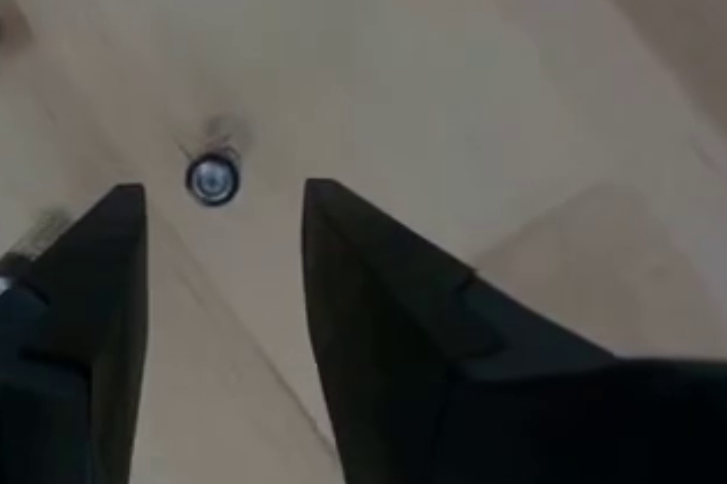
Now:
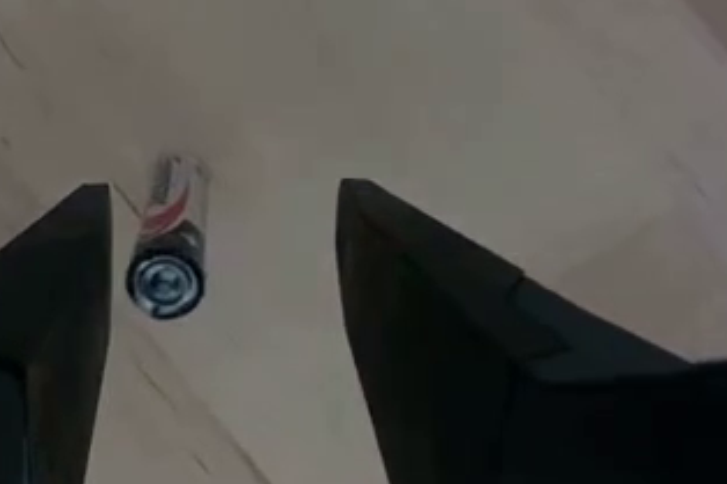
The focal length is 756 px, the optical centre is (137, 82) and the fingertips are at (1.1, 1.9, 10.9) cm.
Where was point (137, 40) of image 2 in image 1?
[196, 28]
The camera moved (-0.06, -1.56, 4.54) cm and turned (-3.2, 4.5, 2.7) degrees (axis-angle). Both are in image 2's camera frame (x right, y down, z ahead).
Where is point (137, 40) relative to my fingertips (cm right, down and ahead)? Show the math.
Same point in image 1: (196, 28)
Lens distortion: small
With the camera's turn undone = (196, 28) rotated by (3.2, -4.5, -2.7) degrees = (133, -16)
Disparity in y = -16 − 40 = -56 px
Pixels from centre = -16 − 82 = -98 px
Depth = (focal length × move down − pixels from centre × move ahead) ÷ disparity = (756 × (-1.56) − (-98) × 4.54) ÷ (-56) = (-1179.36 − (-444.92)) ÷ (-56) = -734.44 ÷ (-56) = 13.1 cm
Right of the camera = (x − centre x) × depth ÷ focal length = (137 − 137) × 13.1 ÷ 756 = 0.0 cm
Down from the camera = (y − centre y) × depth ÷ focal length = (40 − 82) × 13.1 ÷ 756 = -0.7 cm
Offset = (right, down, depth) − fingertips = (0.0, -0.7, 13.1) − (1.1, 1.9, 10.9) = (-1.1, -2.6, 2.2) cm
If I closed now, would that point be between the fingertips? no
